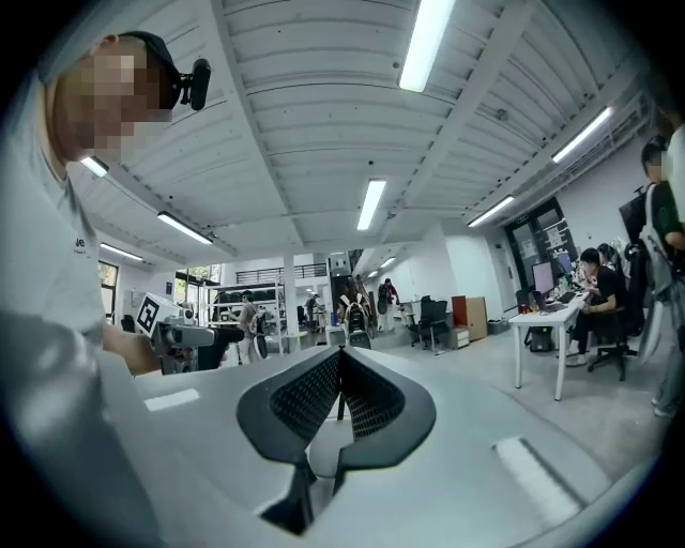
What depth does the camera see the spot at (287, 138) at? Maybe 1403 millimetres.
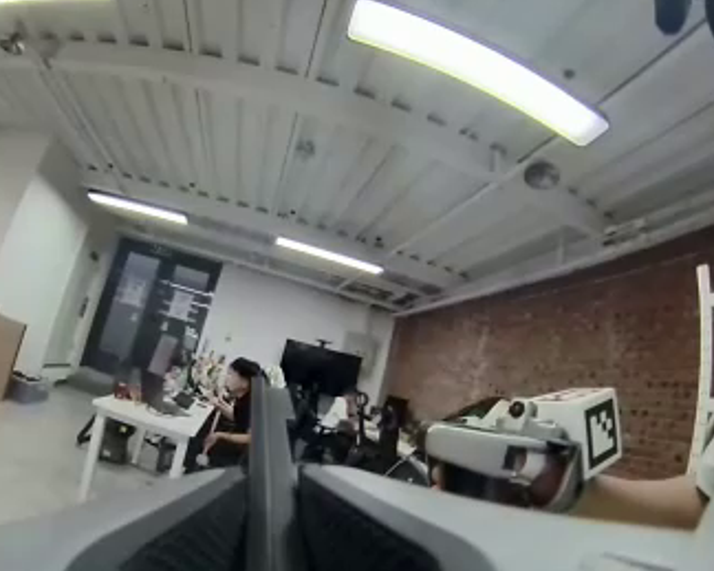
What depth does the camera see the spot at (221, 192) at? Maybe 3417 millimetres.
